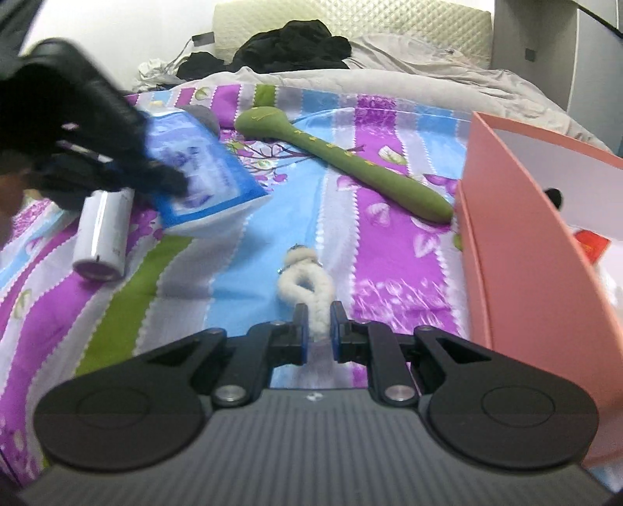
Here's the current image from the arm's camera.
What's the extra depth of the surface at [548, 146] beyond the surface at [510, 277]? Roughly is fine.
=> 10 centimeters
Given the surface at [274, 19] and the surface at [206, 146], return the one closer to the camera.
=> The surface at [206, 146]
Could you estimate how far the surface at [384, 235] is from the camera? Roughly is fine.
=> 28 centimeters
